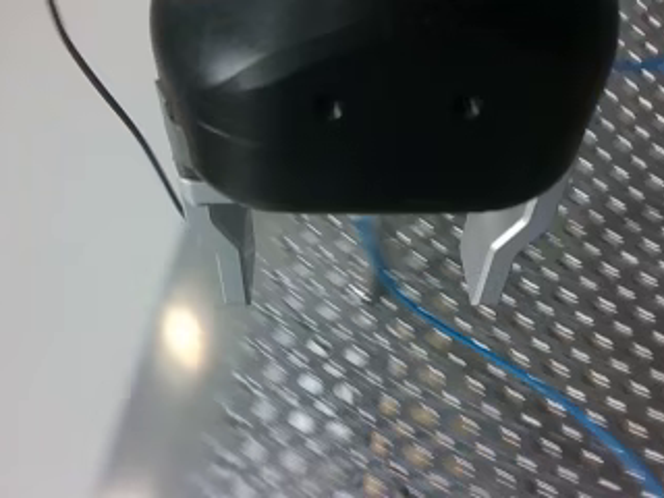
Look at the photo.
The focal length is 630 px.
the surface at (137, 333) depth estimate: 340 mm
camera proximity the surface at (40, 223) vs the surface at (378, 459): the surface at (378, 459)
3D distance between the surface at (137, 333) and the surface at (40, 223): 91 mm
the surface at (254, 333) range from camera: 338 mm
the surface at (615, 98)–the surface at (245, 328) distance: 257 mm
the surface at (615, 98) distance to camera: 385 mm
